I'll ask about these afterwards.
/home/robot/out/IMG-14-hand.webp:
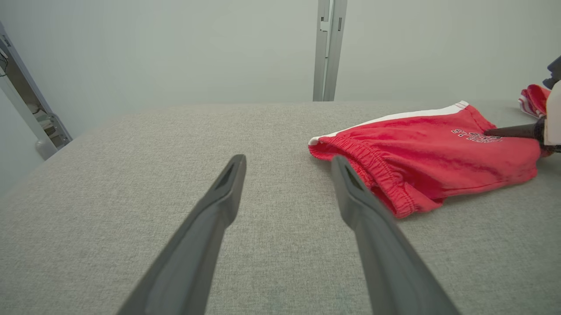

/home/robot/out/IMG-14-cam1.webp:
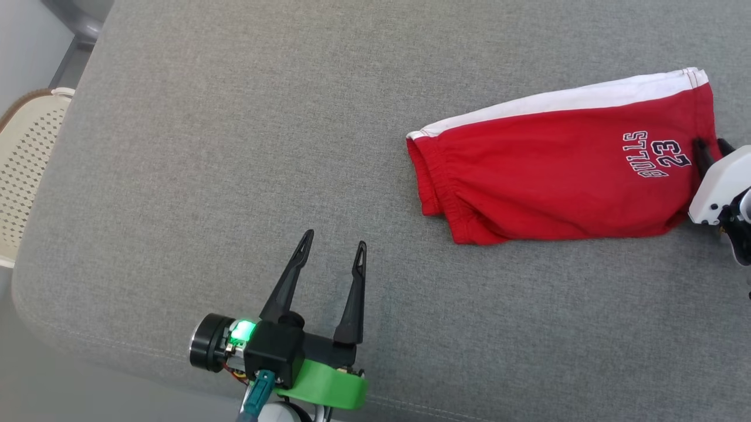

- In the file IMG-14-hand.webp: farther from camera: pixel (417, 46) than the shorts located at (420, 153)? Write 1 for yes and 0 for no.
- 1
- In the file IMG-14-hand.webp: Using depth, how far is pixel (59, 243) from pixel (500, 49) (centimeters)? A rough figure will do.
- 113cm
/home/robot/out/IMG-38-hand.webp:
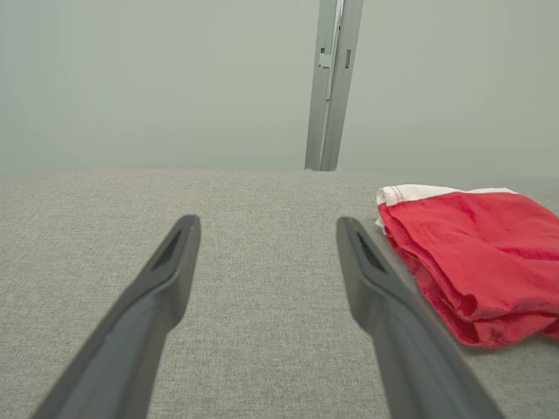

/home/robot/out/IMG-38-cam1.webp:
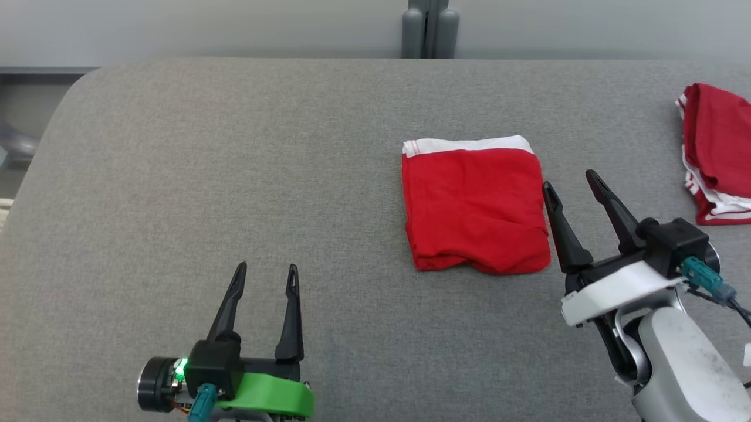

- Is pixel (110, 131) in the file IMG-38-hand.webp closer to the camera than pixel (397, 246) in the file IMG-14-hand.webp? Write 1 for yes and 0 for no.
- 0
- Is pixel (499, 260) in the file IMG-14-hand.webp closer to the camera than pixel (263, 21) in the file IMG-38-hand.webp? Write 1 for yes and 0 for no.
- 1
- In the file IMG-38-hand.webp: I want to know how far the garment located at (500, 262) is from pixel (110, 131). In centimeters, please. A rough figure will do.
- 76cm
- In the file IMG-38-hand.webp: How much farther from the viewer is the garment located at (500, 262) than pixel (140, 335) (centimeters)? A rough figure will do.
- 19cm
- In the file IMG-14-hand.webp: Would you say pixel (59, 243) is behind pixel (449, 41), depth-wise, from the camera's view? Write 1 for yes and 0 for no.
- 0
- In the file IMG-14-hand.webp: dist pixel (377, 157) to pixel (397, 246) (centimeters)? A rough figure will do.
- 15cm
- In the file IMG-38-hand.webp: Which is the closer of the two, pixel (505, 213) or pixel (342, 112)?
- pixel (505, 213)
